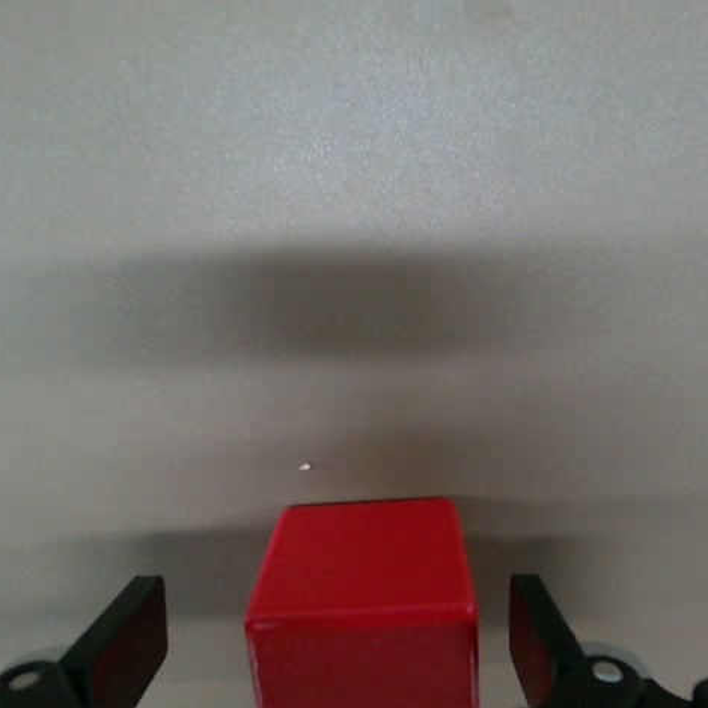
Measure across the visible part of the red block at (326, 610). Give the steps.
Real span ~ 4.9 cm
Edge pixels: (247, 610), (475, 610)
Span in the image = 475 - 247 = 228 px
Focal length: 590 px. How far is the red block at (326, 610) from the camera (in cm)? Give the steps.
Depth = focal length * real span / span in the image = 590 * 4.9 / 228 = 12.7 cm
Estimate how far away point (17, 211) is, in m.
0.140
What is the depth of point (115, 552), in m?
0.167
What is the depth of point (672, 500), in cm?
16.0
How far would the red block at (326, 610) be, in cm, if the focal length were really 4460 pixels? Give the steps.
Depth = focal length * real span / span in the image = 4460 * 4.9 / 228 = 95.9 cm
